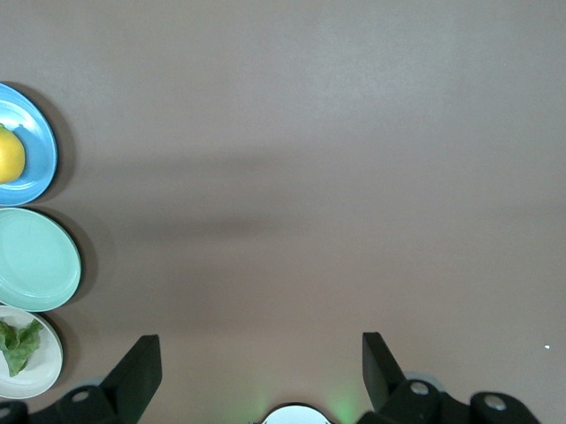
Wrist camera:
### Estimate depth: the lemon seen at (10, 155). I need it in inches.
It's roughly 20.1 in from the lens.

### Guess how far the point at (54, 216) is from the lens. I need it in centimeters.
Approximately 59.2 cm.

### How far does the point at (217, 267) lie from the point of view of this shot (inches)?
24.0 in, roughly.

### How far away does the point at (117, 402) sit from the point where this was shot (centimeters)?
Close to 11.1 cm.

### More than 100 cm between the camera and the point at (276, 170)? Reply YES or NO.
NO

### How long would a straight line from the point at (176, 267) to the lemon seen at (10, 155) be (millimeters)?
304 mm

